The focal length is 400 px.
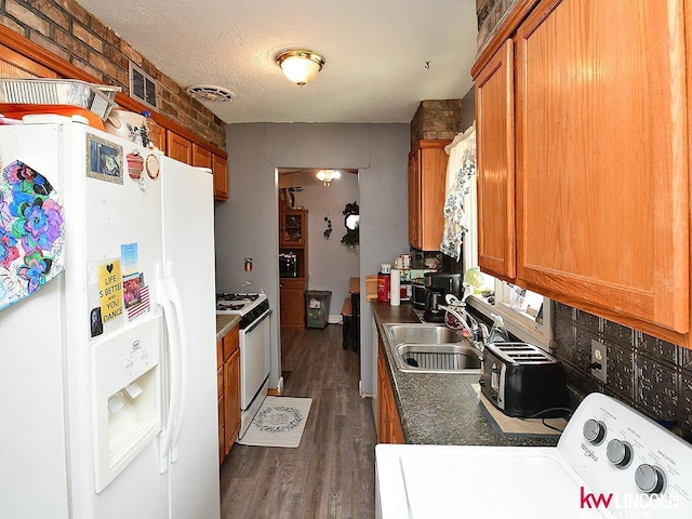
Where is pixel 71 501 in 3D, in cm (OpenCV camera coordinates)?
(-71, 62, 102)

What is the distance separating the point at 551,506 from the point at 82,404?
1126mm

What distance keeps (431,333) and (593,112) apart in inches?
76.5

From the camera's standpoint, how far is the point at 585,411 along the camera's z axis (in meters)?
0.95

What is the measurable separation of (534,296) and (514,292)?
0.23m

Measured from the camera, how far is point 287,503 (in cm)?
226

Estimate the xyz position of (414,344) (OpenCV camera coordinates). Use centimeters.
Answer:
(39, 48, 223)

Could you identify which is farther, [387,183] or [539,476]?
[387,183]

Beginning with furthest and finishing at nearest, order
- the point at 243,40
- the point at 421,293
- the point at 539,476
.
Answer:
the point at 421,293 > the point at 243,40 > the point at 539,476

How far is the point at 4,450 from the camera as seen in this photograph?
1004mm

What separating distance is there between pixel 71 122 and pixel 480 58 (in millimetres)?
1244

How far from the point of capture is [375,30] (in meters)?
2.04

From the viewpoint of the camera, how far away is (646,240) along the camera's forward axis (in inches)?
23.5

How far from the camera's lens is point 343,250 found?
6.88 m

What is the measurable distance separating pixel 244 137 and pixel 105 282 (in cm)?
290

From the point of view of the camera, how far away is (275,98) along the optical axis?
3.05 m

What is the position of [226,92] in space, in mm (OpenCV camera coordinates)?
(-873, -1221, 2898)

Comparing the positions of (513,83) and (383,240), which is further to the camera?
(383,240)

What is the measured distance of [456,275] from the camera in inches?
110

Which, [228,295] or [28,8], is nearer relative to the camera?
[28,8]

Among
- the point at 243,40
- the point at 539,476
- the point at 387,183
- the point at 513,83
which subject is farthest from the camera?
the point at 387,183

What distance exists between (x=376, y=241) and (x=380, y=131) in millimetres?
1017

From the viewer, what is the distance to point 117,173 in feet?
3.74
